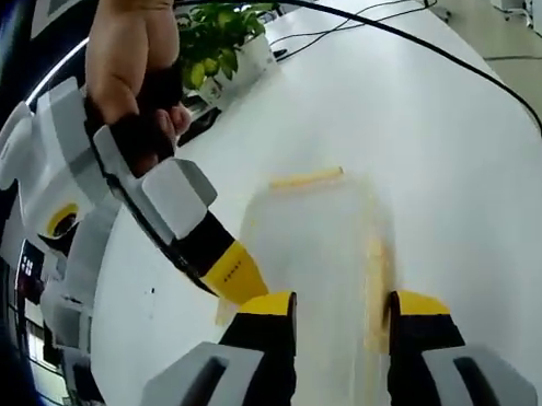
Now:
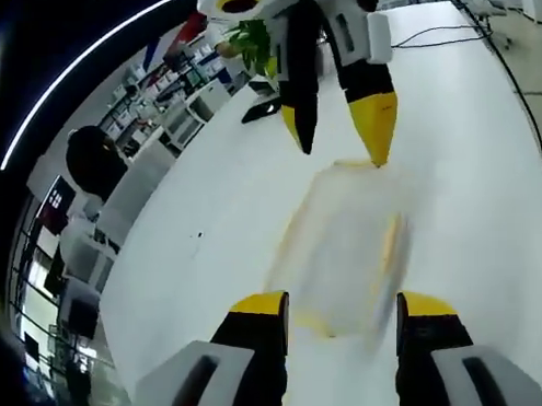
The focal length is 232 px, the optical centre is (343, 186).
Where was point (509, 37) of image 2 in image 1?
[448, 10]
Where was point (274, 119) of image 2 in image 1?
[207, 137]
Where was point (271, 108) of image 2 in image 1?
[207, 122]
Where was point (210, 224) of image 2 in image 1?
[160, 276]
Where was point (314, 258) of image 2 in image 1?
hidden
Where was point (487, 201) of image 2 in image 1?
[484, 196]
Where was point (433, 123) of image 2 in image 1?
[390, 105]
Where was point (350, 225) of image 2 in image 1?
[311, 262]
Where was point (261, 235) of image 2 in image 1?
hidden
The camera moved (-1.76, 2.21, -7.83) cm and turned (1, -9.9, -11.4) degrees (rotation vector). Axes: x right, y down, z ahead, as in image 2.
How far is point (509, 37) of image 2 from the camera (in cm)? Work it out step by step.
In image 1: (448, 10)
Lens distortion: too large to triangulate
Depth ≈ 226.1 cm
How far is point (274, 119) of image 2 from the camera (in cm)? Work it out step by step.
In image 1: (207, 137)
Lens distortion: too large to triangulate
Depth ≈ 61.1 cm
